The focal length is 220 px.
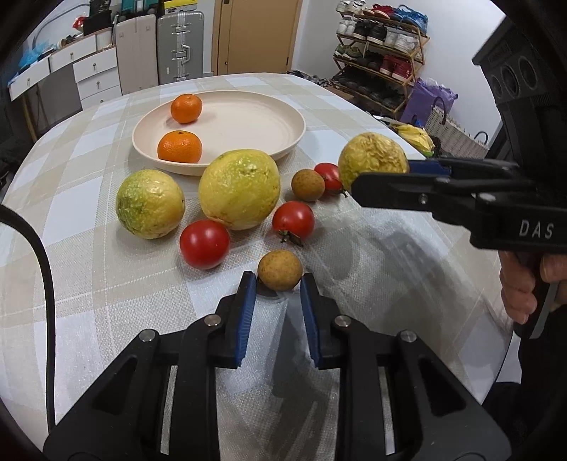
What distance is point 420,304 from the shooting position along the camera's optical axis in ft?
0.498

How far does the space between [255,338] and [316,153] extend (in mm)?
227

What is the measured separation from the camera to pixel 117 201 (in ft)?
0.422

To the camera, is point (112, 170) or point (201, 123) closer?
point (112, 170)

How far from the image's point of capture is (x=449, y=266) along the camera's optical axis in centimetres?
18.1

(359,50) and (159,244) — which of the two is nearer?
(159,244)

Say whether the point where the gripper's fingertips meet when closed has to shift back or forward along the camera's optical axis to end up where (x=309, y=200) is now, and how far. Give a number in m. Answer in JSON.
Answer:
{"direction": "forward", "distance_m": 0.070}

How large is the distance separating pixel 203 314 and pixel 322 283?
0.088 metres

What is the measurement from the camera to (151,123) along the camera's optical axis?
248mm

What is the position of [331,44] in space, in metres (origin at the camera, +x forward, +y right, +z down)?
(2.021, 0.681, -2.254)

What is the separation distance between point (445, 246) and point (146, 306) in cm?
30.0

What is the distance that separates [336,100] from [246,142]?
314mm

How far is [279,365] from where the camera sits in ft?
0.379

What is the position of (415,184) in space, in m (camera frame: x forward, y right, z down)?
(0.090, 0.067, -0.018)

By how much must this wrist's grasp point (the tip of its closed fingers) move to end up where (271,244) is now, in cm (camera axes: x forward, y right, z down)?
(4.4, -0.5, -1.7)

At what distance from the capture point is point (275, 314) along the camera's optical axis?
13.8cm

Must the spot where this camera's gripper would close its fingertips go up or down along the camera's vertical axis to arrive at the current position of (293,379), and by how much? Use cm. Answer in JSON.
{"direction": "down", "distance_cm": 6.4}

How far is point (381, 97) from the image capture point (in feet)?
4.643

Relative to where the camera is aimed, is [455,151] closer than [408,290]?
No

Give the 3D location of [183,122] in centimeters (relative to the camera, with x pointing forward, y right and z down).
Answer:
(27.1, -13.8, -14.5)

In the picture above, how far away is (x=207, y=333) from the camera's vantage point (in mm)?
69

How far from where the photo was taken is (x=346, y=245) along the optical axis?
18.3cm

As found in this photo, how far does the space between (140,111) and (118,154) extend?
0.530ft

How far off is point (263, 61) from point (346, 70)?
1.599 meters

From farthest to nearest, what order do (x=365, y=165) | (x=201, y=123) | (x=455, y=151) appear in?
(x=455, y=151)
(x=201, y=123)
(x=365, y=165)

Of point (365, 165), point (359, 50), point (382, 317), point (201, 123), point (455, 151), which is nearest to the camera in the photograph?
point (365, 165)

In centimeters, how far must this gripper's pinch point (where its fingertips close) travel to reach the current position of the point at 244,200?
5.5
